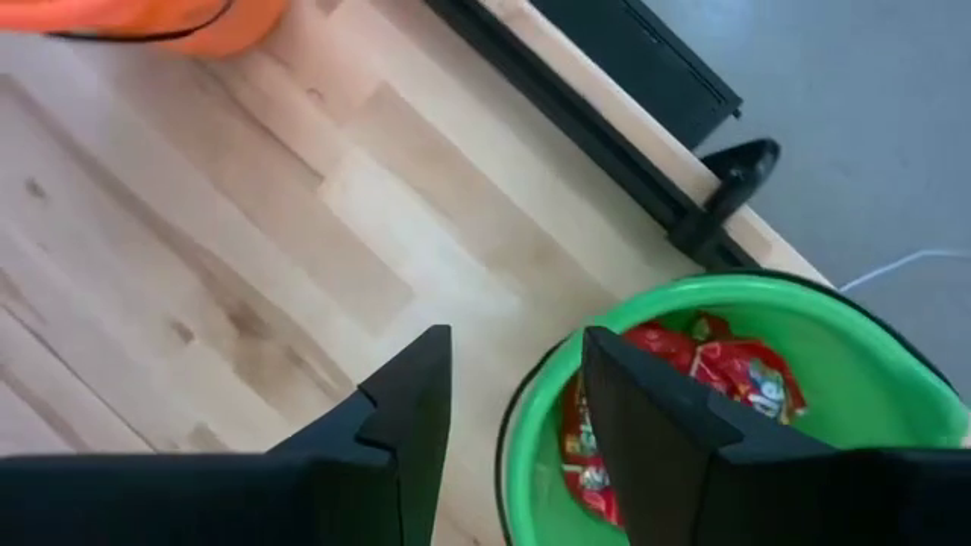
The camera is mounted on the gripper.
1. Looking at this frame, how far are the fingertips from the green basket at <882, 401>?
0.172 m
